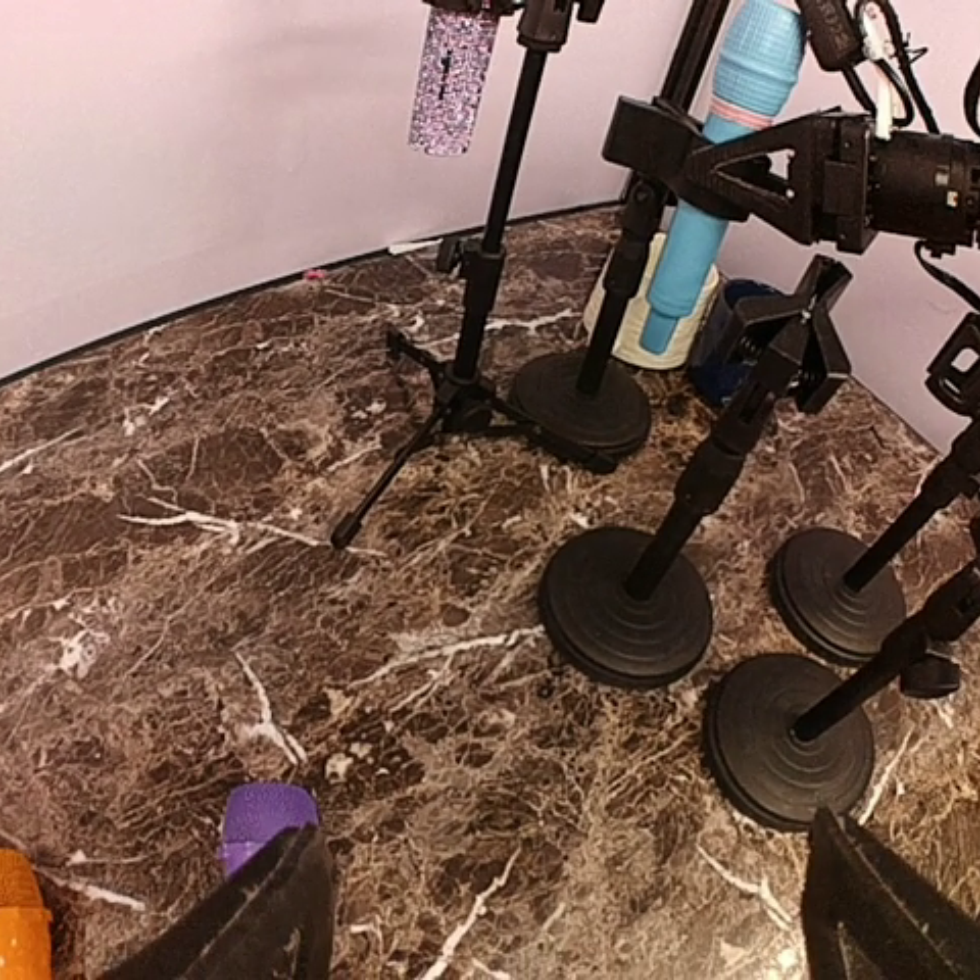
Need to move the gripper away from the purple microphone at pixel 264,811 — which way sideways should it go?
right
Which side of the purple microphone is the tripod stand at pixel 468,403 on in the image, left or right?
right
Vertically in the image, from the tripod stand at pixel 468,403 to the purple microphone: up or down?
down
